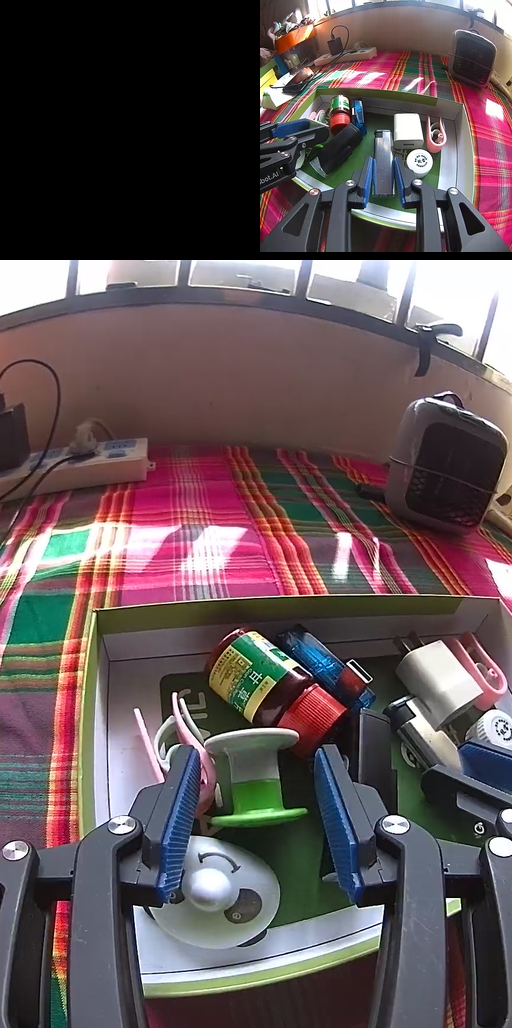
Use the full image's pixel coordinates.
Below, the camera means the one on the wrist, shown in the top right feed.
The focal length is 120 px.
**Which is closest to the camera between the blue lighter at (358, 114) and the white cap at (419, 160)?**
white cap

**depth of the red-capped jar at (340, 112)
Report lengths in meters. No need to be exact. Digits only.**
0.14

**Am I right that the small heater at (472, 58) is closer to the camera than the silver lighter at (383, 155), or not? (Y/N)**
N

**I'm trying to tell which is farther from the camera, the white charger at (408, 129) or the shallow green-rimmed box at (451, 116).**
shallow green-rimmed box

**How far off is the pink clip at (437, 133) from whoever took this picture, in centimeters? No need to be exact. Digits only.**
14

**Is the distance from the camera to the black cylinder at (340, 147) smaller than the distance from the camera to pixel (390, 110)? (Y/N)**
Y

